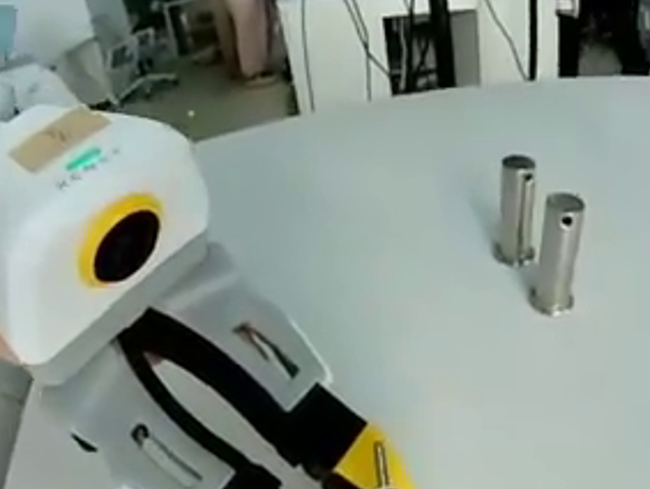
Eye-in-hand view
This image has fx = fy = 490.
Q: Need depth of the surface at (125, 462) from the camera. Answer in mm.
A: 126 mm
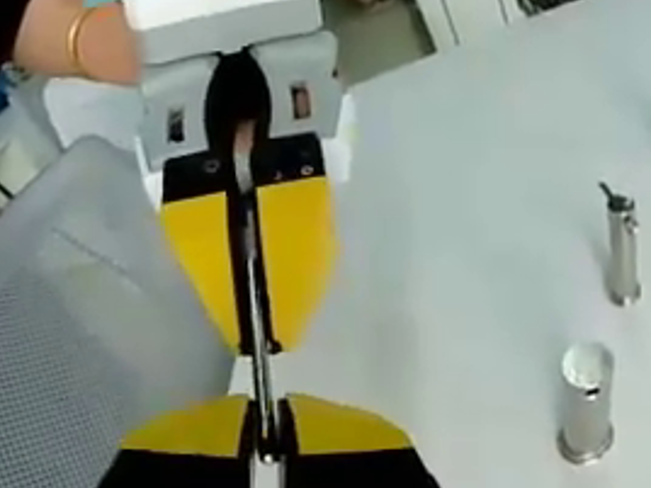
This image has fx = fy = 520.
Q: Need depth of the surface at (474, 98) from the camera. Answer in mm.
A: 456 mm
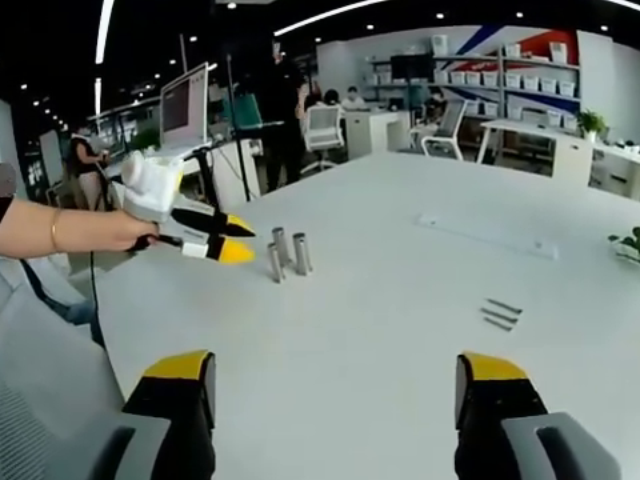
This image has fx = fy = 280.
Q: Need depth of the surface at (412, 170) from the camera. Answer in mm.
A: 896 mm
